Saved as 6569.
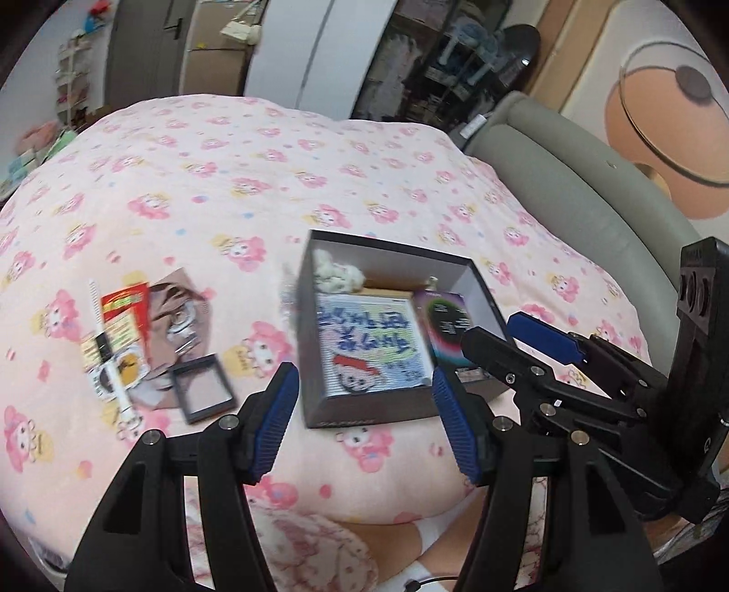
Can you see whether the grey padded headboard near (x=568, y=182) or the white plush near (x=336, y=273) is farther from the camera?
the grey padded headboard
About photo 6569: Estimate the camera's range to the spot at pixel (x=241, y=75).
roughly 1297 mm
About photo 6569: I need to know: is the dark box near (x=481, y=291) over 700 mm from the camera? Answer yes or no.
no
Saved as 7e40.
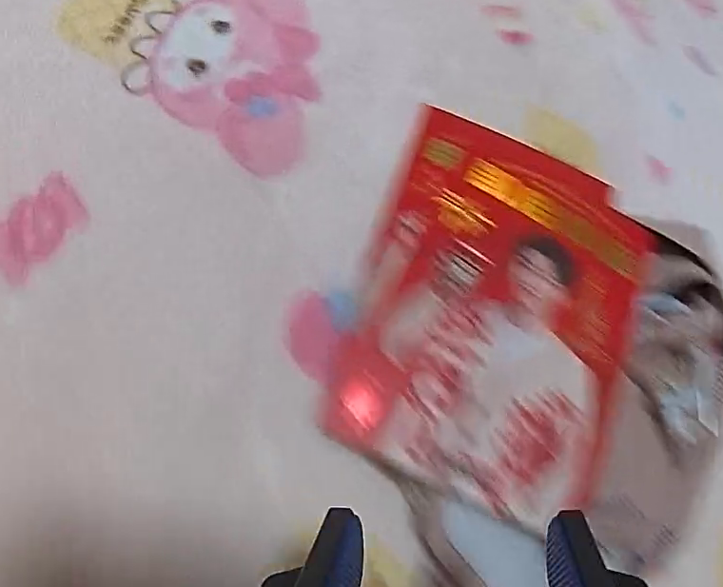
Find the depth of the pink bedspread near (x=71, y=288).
roughly 140 mm
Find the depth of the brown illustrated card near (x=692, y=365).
roughly 215 mm
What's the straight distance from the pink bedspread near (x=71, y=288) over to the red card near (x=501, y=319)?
roughly 131 mm
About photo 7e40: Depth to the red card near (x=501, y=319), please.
roughly 187 mm
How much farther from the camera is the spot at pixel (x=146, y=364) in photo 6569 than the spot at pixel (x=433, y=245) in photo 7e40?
64 mm
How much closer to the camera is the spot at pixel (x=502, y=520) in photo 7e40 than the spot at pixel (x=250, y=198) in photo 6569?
372 mm
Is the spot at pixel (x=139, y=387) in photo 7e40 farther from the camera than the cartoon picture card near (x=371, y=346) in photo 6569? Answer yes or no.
no
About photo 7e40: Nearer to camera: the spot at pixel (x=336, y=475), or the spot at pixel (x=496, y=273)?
the spot at pixel (x=336, y=475)
